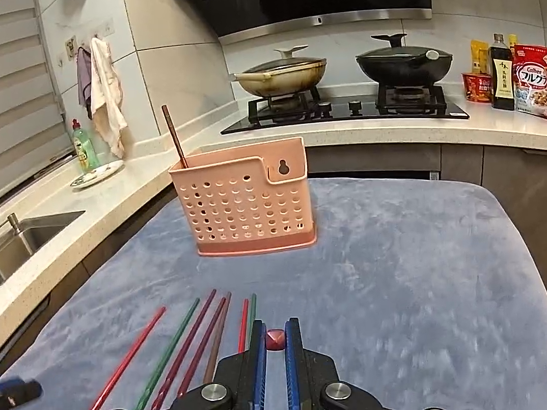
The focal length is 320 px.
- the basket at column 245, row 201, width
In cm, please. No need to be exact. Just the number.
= 18
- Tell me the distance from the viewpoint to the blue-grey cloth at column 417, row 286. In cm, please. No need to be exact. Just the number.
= 34
